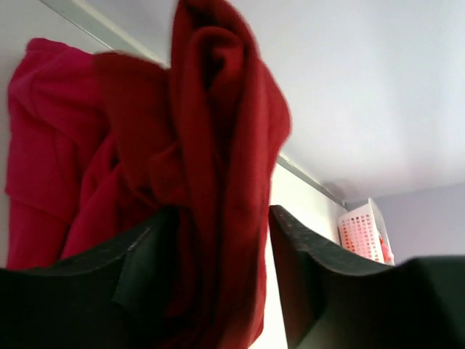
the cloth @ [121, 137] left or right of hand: Left.
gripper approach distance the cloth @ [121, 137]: 1 centimeter.
